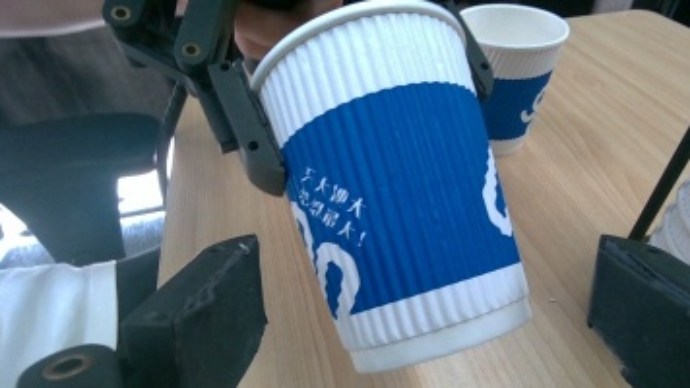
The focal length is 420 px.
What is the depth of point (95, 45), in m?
0.95
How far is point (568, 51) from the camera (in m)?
0.47
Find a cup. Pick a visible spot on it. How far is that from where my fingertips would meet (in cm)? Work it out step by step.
Where the fingertips would meet: at (421, 256), depth ≈ 11.2 cm
Cup: at (363, 82), depth ≈ 10.9 cm
Forward = object depth - fingertip depth = 10.9 - 11.2 = -0.3 cm
Right of the fingertips ≈ -1.5 cm
Down from the fingertips ≈ -4.5 cm
Total distance = sqrt(forward^2 + right^2 + down^2) = sqrt((-0.3)^2 + (-1.5)^2 + (-4.5)^2) = 4.8 cm
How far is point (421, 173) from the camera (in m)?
0.11
